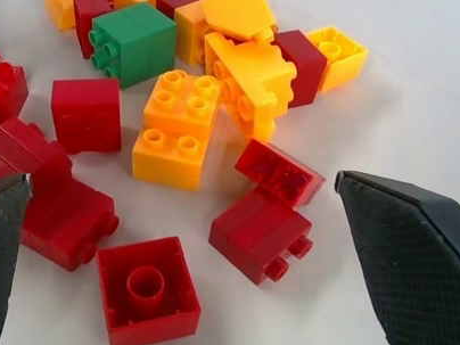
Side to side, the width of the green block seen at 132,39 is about 5 cm.
